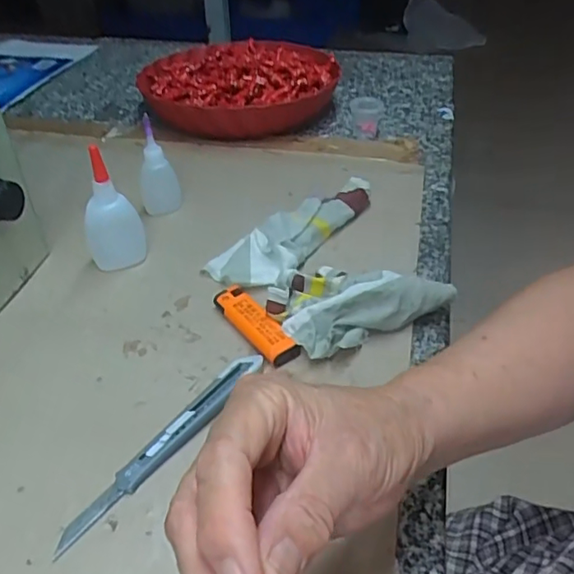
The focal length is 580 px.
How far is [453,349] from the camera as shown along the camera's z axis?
0.307 meters

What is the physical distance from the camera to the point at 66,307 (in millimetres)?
446

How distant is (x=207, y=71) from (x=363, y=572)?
0.644 meters

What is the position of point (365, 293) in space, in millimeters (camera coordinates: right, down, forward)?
(55, 5, 403)

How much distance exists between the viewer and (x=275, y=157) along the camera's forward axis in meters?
0.641

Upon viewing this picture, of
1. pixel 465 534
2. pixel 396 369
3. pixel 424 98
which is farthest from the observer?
pixel 424 98

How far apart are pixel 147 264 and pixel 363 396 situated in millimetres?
301

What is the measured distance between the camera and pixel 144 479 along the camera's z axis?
326mm

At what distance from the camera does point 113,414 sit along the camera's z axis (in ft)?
1.217

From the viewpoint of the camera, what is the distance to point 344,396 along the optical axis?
0.762 feet

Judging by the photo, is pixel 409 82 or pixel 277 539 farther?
pixel 409 82

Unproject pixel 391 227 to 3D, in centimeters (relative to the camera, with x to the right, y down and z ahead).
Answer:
(11.7, -6.7, 64.9)

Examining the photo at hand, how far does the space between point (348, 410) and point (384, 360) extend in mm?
185

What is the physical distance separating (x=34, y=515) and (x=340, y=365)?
0.669 ft

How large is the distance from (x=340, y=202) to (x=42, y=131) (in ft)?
1.348

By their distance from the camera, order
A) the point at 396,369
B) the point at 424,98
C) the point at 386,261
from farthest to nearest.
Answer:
1. the point at 424,98
2. the point at 386,261
3. the point at 396,369

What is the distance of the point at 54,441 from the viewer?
354 mm

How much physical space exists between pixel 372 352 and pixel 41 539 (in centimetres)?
23.2

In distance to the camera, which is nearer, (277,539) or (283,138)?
(277,539)

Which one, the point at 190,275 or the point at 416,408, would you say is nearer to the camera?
the point at 416,408

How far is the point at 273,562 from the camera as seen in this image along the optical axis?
0.170 meters

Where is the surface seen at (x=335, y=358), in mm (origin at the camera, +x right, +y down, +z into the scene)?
(33, 48, 395)

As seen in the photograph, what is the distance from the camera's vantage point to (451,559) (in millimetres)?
426
